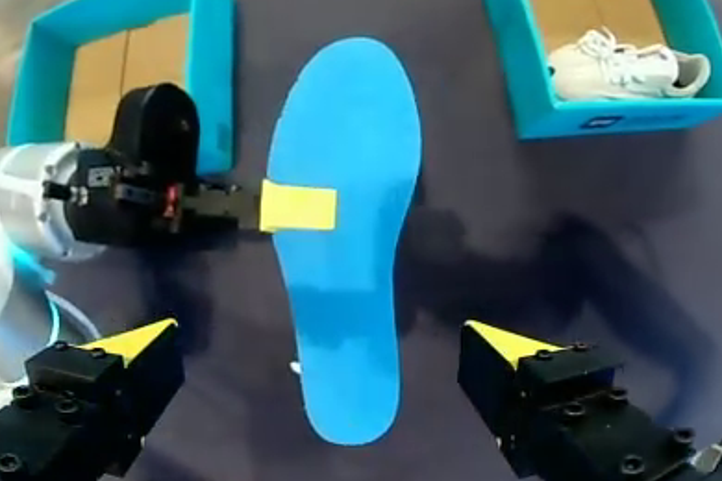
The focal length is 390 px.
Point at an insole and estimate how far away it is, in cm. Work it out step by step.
Location: (343, 158)
Edges: (271, 234), (396, 245)
Size in the image = √((396 - 271)² + (245 - 234)²) = 125 px
Real size ≈ 7.0 cm
Depth = focal length · real size / size in the image = 390 · 7.0 / 125 = 21.8 cm
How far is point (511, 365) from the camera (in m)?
0.081
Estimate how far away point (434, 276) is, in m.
0.494
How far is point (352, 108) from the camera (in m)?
0.228
